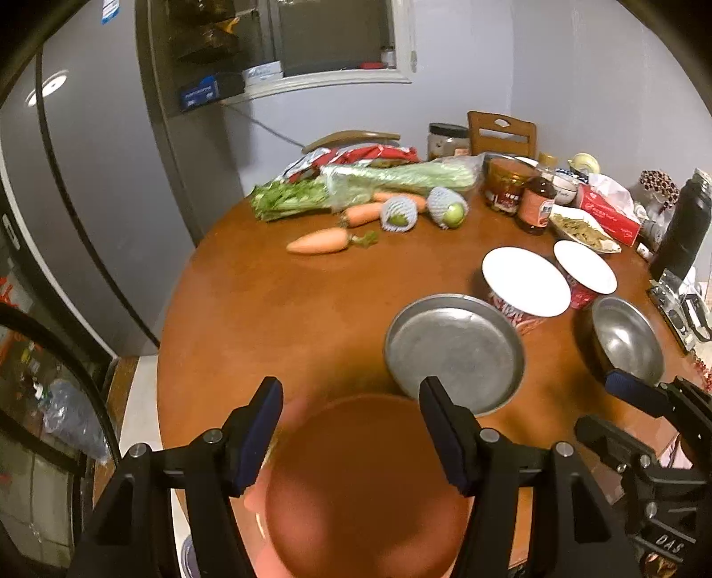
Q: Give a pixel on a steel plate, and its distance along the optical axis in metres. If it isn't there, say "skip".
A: (454, 351), 0.25 meters
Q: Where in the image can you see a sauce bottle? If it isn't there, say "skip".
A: (536, 209)
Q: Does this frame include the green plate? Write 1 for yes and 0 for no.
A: 0
